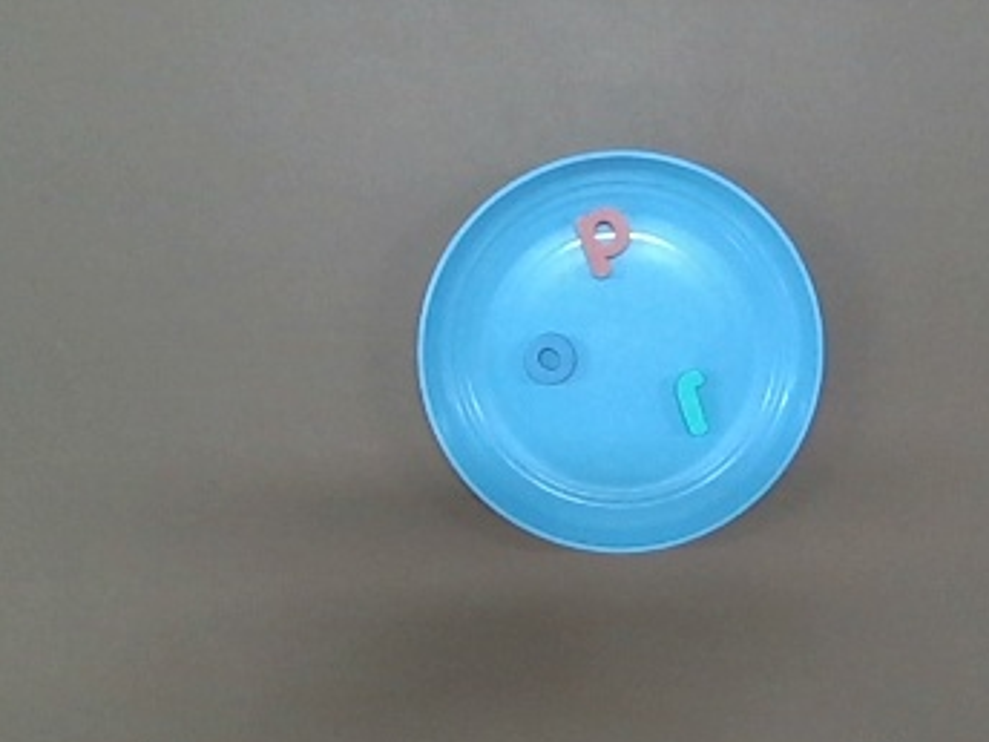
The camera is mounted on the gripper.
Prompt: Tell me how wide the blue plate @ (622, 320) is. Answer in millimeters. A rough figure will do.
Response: 195 millimetres.

